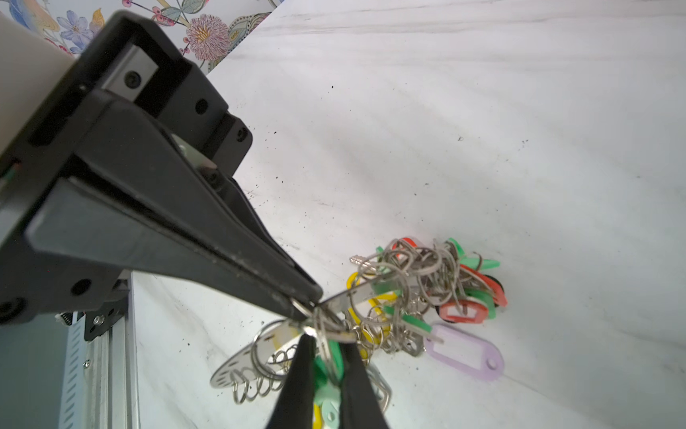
- Would you say the desk @ 531,138 or the point at 220,220 is farther from the camera?
- the desk @ 531,138
- Would you say the point at 465,329 or the point at 58,280 is farther from the camera?
- the point at 465,329
- Would you say the point at 134,19 or the point at 139,335 is farther from the camera?
- the point at 139,335
- Would you say the point at 438,202 or the point at 12,175 is farther from the camera?
- the point at 438,202
- Determine the distance from the point at 58,280 to the desk @ 531,138. (in cm) A rough figure will do. Write numbers in words.
- thirty-one centimetres
- The point at 139,335 to the point at 12,175, how far? (in cm) A rough figure will do. Write numbers in words.
- thirty-three centimetres
